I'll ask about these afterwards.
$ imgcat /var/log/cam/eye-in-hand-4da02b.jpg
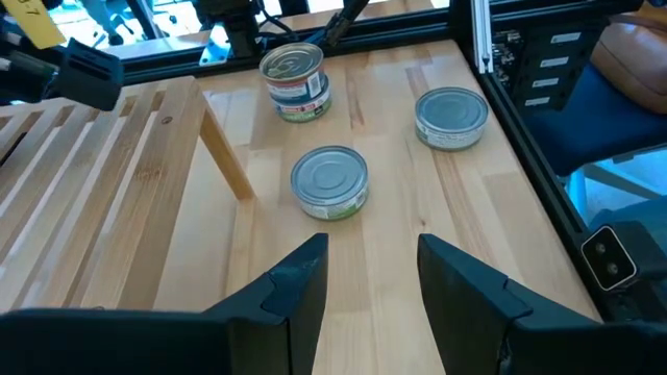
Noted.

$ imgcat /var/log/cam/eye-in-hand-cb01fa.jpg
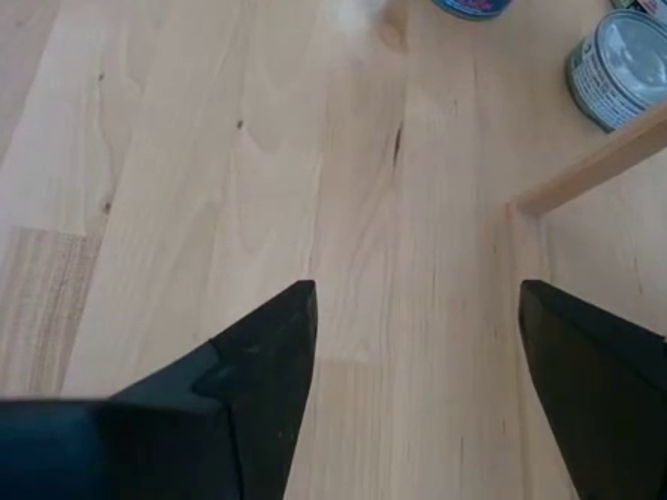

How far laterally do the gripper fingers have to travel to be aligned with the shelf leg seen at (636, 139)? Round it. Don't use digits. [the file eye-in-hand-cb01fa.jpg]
right by ten centimetres
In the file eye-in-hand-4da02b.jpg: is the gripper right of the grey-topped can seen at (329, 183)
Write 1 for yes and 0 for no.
1
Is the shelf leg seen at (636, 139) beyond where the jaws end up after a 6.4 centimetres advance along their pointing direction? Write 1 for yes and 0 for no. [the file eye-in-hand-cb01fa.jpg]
1
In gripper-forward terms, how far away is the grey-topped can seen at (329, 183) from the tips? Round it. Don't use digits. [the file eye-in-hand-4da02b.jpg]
twenty-five centimetres
